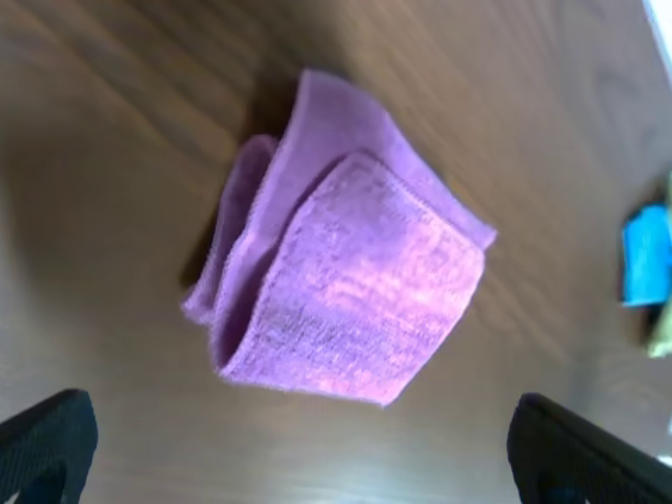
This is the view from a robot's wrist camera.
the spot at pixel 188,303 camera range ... 7.4in
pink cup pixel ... not visible
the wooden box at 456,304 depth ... not found
